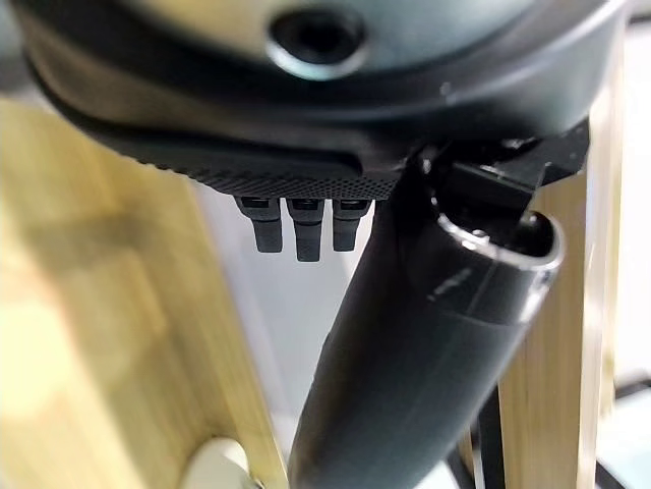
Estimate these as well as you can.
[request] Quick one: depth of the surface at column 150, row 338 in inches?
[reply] 12.7
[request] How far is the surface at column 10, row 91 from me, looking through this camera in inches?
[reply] 2.5
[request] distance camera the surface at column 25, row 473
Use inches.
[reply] 7.1
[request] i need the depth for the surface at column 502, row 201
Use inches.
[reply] 2.1
